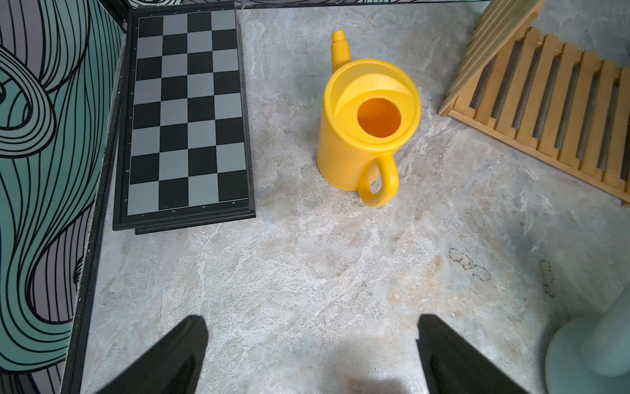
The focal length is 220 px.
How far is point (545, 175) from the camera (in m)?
0.325
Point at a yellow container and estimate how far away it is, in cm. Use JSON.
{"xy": [370, 117], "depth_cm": 22.9}
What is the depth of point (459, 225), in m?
0.304
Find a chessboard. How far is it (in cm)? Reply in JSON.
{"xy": [184, 158], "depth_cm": 28.0}
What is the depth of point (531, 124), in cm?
33.0
